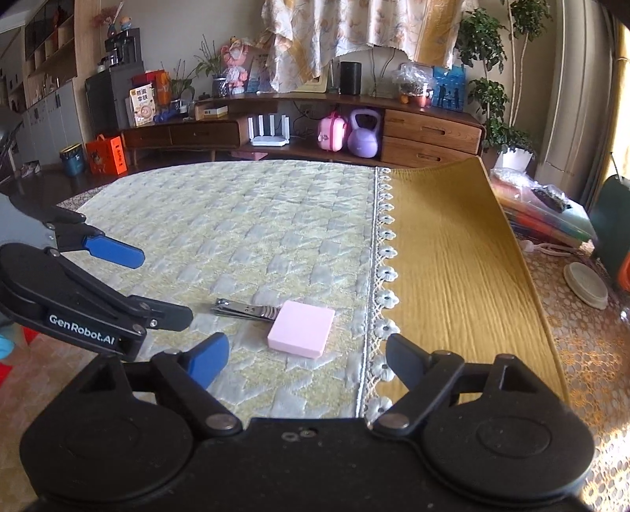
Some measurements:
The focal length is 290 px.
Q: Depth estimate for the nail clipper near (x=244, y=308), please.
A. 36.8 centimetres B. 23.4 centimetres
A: B
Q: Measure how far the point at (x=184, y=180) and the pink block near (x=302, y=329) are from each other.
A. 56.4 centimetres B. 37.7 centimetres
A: B
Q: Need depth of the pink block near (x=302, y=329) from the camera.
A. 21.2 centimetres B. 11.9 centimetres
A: A
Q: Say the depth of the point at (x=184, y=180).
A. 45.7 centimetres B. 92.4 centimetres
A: A
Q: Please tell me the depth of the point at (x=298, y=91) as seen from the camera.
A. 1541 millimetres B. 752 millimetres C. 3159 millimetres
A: A
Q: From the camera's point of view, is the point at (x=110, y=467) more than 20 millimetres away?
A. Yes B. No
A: A
